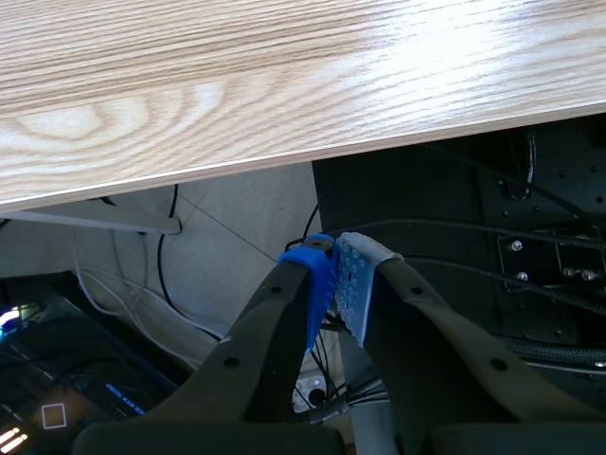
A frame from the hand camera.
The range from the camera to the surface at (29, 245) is 90.7 cm.
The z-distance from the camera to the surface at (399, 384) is 9.0 cm.
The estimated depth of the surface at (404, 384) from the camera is 8.7 cm.
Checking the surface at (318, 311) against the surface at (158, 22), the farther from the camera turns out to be the surface at (158, 22).
